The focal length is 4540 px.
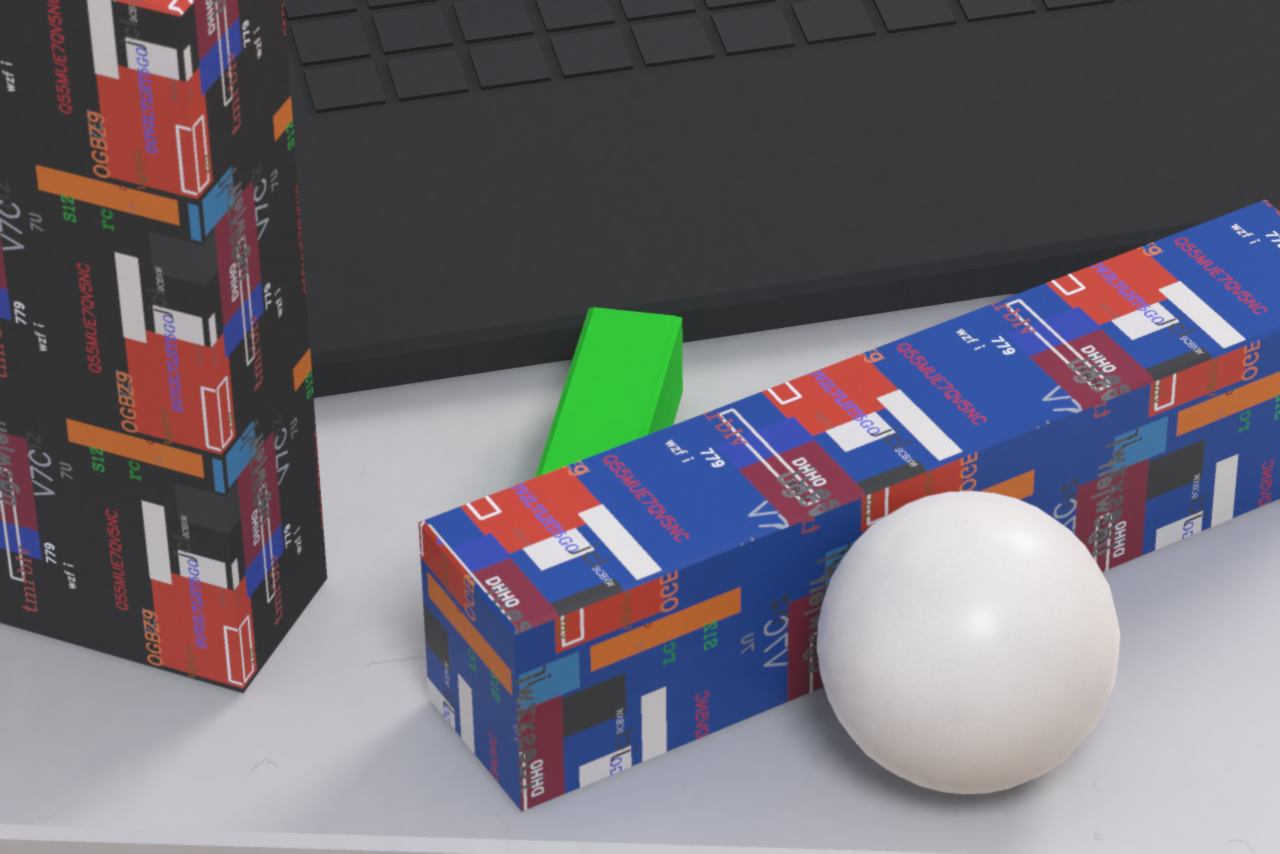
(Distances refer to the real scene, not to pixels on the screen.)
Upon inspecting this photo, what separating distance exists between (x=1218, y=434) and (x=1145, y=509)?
0.068 feet

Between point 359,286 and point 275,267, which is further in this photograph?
point 359,286

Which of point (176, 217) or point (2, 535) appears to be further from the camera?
point (2, 535)

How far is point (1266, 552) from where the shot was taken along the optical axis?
36.09 inches

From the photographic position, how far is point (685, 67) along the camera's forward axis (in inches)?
40.61

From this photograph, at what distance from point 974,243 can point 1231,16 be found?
10.7 centimetres

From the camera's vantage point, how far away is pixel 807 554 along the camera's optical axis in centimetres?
86.2

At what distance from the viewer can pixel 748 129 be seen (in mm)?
1012

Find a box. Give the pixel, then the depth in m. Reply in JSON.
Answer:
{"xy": [778, 485], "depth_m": 0.863}

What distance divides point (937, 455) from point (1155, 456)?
0.179 ft

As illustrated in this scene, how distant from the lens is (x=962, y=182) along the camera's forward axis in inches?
39.20

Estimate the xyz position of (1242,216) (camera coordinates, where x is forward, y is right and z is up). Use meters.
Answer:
(0.927, 0.123, 0.043)

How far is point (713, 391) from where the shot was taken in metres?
0.959

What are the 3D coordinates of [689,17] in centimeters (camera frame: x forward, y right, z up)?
(104.5, 1.1, 9.4)

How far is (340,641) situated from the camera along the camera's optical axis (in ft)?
2.952

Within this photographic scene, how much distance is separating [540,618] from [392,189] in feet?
0.617

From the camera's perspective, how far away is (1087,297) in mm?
907

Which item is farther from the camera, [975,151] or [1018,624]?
[975,151]
